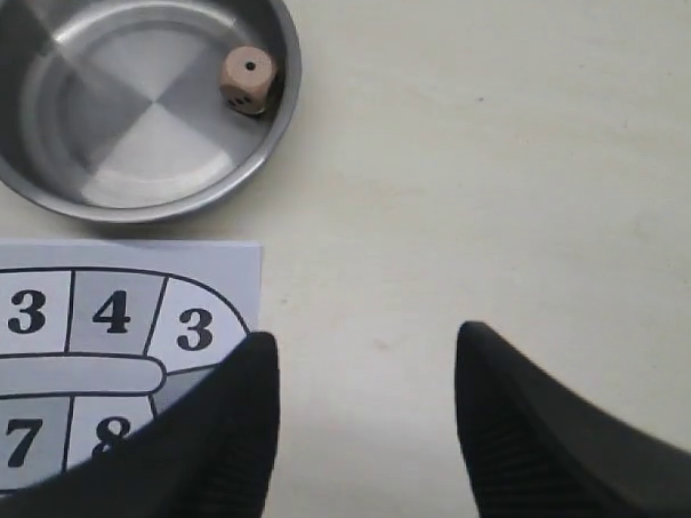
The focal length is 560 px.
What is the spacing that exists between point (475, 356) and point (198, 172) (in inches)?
10.56

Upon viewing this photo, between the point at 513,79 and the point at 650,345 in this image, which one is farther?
the point at 513,79

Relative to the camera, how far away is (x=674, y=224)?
0.354m

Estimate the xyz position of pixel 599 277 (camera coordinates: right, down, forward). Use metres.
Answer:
(0.152, 0.011, 0.341)

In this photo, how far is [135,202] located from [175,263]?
43 millimetres

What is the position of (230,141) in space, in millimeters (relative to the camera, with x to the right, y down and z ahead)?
(-70, -72, 341)

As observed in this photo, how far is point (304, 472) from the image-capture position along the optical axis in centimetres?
30.1

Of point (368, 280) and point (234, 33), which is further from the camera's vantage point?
point (234, 33)

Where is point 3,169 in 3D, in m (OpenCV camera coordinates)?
(-0.171, -0.045, 0.283)

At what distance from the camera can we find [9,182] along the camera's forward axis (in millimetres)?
281

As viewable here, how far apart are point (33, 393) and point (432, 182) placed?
0.252 m

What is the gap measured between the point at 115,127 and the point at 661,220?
34.0cm

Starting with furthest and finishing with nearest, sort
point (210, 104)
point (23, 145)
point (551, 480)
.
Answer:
1. point (210, 104)
2. point (23, 145)
3. point (551, 480)

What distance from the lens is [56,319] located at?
1.019 ft

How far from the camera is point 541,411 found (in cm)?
8.1

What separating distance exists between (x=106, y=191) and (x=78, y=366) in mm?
99

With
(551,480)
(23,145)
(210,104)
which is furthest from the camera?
(210,104)

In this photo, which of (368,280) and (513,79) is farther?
(513,79)

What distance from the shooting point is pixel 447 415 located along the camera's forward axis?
31.4 cm

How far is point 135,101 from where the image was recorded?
0.343m

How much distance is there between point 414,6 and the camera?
1.247ft

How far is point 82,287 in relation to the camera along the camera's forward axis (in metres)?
0.315

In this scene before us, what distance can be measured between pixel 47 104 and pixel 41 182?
0.053 m
